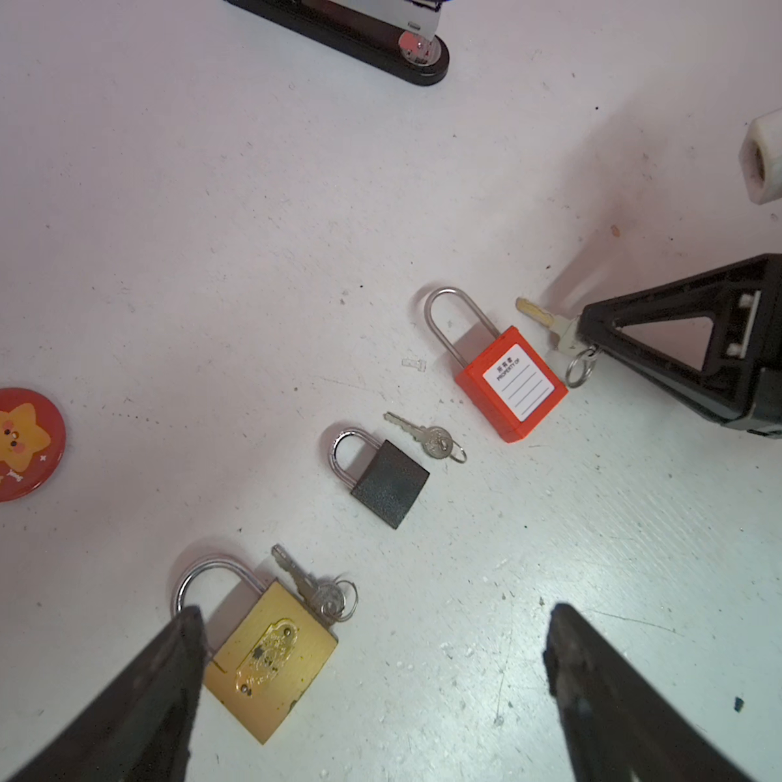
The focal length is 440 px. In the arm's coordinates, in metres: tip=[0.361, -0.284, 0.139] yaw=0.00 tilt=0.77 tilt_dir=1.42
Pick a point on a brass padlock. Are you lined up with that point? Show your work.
Brass padlock: pixel (272, 660)
Where the gripper would land, going straight down: (336, 574)
Gap right in the picture ≈ -0.028 m
Gap up in the picture ≈ -0.030 m
Picture right, in the arm's axes = (cos(yaw), sin(yaw)) = (cos(0.00), sin(0.00)) = (1.000, 0.000)
Picture up, in the arm's axes = (-sin(yaw), cos(yaw)) = (0.000, 1.000)
Move = gap right · picture right + gap up · picture up = -0.028 · (1.000, 0.000) + (-0.030) · (0.000, 1.000) = (-0.028, -0.030) m
New position = tip + move = (0.361, -0.284) + (-0.028, -0.030) = (0.333, -0.314) m
Distance to move = √((-0.028)² + (-0.030)²) = 0.041 m
Lined up (within 0.02 m)? 0.041 ≥ 0.02, so no
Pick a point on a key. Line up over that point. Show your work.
Key: pixel (536, 315)
Where the gripper would land, going straight down: (336, 574)
Gap right in the picture ≈ 0.118 m
Gap up in the picture ≈ 0.134 m
Picture right, in the arm's axes = (cos(yaw), sin(yaw)) = (cos(0.00), sin(0.00)) = (1.000, 0.000)
Picture up, in the arm's axes = (-sin(yaw), cos(yaw)) = (0.000, 1.000)
Move = gap right · picture right + gap up · picture up = 0.118 · (1.000, 0.000) + 0.134 · (0.000, 1.000) = (0.118, 0.134) m
New position = tip + move = (0.361, -0.284) + (0.118, 0.134) = (0.479, -0.150) m
Distance to move = √(0.118² + 0.134²) = 0.179 m
Lined up before the move (within 0.02 m)? 0.179 ≥ 0.02, so no
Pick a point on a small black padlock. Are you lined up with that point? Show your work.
Small black padlock: pixel (386, 481)
Where the gripper would land, going straight down: (336, 574)
Gap right in the picture ≈ 0.023 m
Gap up in the picture ≈ 0.041 m
Picture right, in the arm's axes = (cos(yaw), sin(yaw)) = (cos(0.00), sin(0.00)) = (1.000, 0.000)
Picture up, in the arm's axes = (-sin(yaw), cos(yaw)) = (0.000, 1.000)
Move = gap right · picture right + gap up · picture up = 0.023 · (1.000, 0.000) + 0.041 · (0.000, 1.000) = (0.023, 0.041) m
New position = tip + move = (0.361, -0.284) + (0.023, 0.041) = (0.384, -0.243) m
Distance to move = √(0.023² + 0.041²) = 0.047 m
Lined up (within 0.02 m)? 0.047 ≥ 0.02, so no
